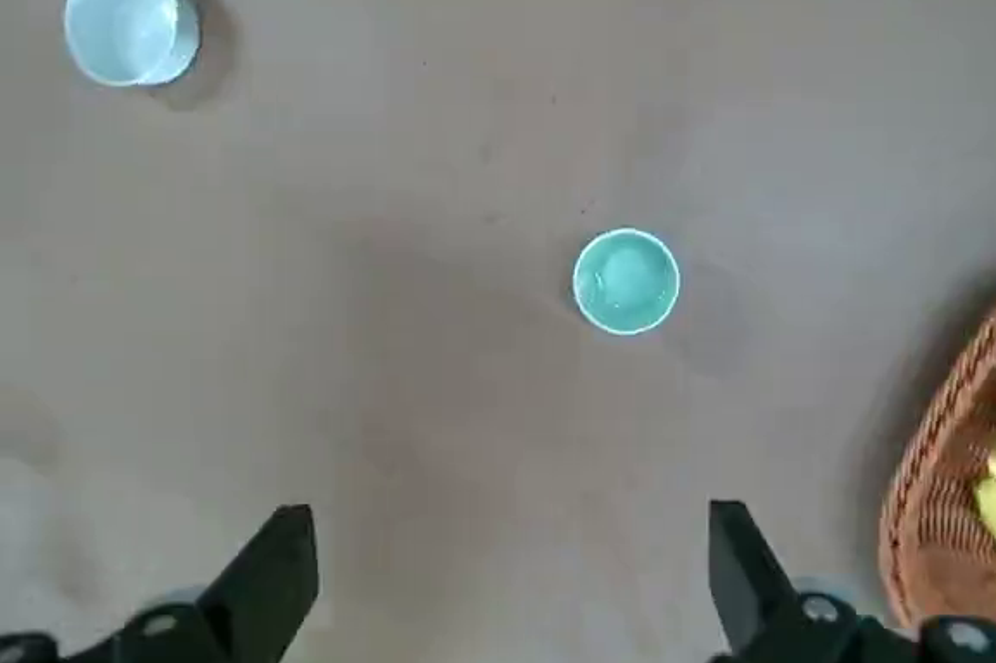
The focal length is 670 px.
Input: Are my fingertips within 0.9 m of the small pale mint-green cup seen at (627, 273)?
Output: Yes
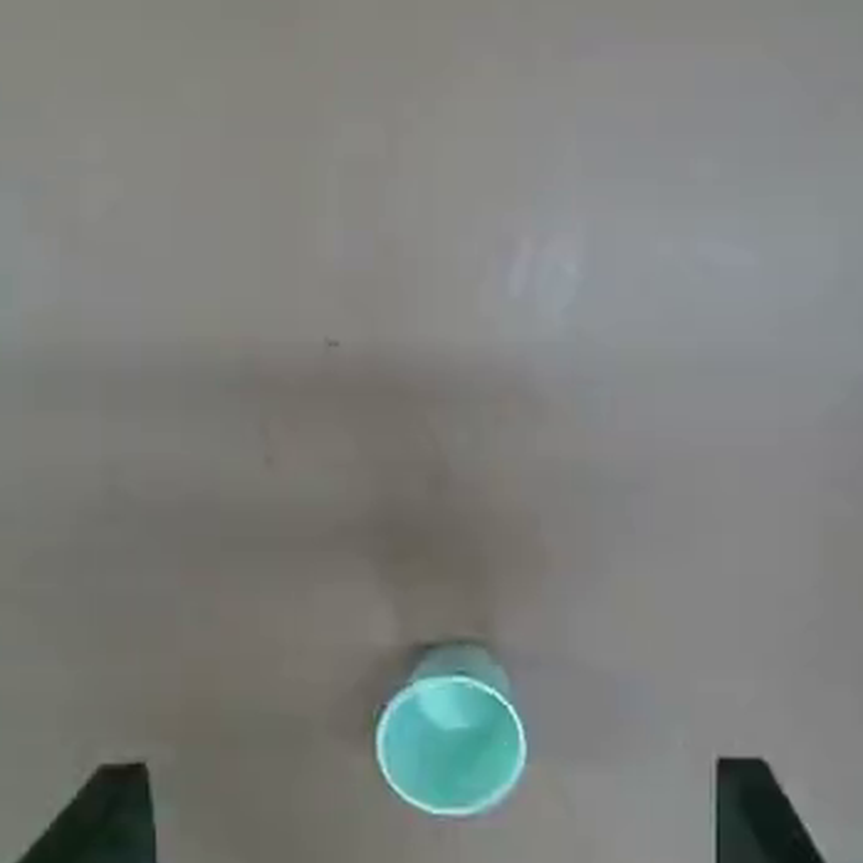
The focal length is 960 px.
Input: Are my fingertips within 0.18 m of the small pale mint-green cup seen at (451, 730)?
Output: No
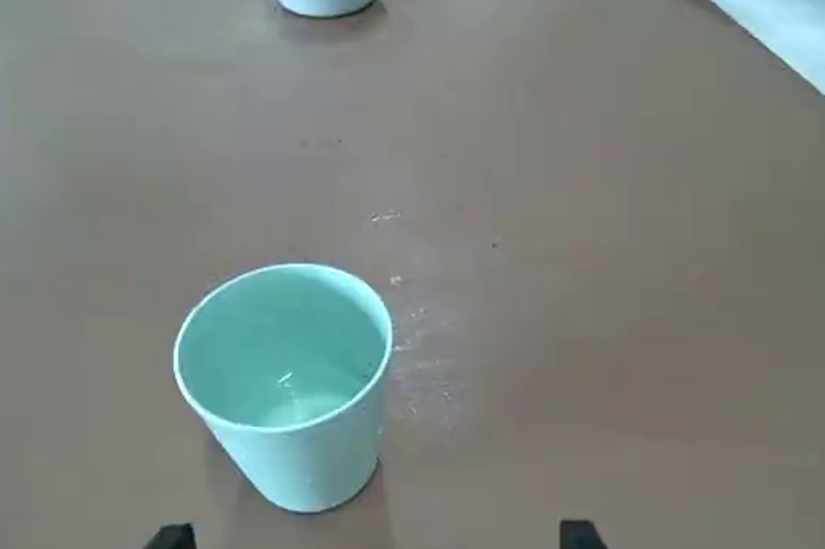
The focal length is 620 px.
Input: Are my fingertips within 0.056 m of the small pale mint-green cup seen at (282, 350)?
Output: No
